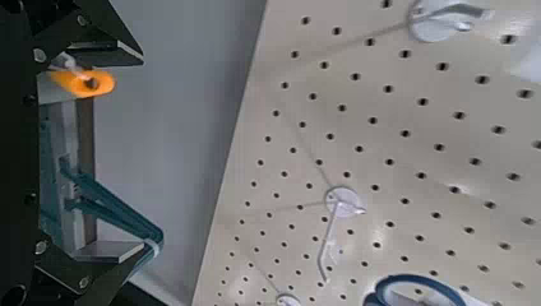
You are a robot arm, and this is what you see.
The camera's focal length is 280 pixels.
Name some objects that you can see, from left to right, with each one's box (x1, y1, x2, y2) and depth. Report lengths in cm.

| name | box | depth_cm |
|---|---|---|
| beige pegboard | [194, 0, 541, 306] | 22.9 |
| white plastic hook | [318, 186, 366, 283] | 27.7 |
| white plastic hook | [408, 0, 494, 42] | 20.2 |

